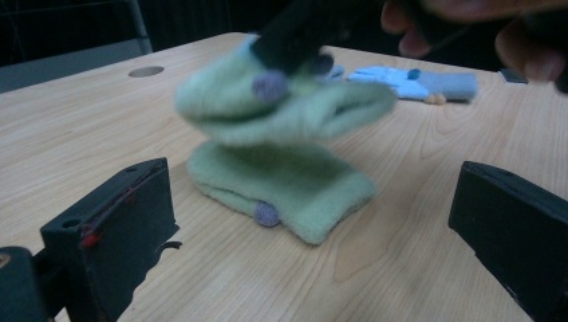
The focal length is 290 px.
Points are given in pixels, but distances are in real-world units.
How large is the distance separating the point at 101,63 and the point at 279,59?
1778mm

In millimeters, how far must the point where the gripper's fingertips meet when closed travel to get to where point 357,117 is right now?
46

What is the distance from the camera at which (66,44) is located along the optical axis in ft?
4.832

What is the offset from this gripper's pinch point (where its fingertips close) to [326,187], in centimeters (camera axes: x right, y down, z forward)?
(1.5, 0.8, 5.7)

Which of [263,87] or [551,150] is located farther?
[551,150]

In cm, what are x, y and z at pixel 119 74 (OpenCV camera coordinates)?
(-23.7, -12.6, 41.8)

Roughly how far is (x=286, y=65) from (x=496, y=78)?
1.114 feet

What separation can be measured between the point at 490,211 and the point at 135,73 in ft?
1.505

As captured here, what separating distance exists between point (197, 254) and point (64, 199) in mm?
114

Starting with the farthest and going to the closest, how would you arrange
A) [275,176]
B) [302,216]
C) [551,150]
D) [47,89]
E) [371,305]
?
[47,89], [551,150], [275,176], [302,216], [371,305]

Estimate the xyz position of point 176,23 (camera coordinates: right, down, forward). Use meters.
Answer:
(-0.556, -0.710, 1.491)

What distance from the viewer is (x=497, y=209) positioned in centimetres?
7.6

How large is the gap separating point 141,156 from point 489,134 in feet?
0.964

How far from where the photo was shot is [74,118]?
0.304 meters

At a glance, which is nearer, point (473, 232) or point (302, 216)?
point (473, 232)

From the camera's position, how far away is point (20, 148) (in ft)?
0.841

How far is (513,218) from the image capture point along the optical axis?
2.81 inches

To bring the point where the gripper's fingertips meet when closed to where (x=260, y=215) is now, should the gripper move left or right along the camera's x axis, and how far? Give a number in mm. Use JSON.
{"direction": "left", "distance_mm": 23}

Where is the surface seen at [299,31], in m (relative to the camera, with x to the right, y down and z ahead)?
(0.007, -0.057, 0.129)

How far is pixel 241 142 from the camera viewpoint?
0.152 m

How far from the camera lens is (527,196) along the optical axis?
0.069 meters

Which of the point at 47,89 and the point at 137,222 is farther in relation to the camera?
the point at 47,89

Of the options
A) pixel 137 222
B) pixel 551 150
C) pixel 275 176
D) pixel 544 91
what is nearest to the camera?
pixel 137 222

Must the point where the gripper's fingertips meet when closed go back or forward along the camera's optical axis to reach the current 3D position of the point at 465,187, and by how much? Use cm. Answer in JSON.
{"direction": "back", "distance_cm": 2.8}

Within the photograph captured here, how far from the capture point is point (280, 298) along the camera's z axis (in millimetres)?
135

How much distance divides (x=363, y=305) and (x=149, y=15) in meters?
1.780

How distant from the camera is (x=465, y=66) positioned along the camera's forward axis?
43.0cm
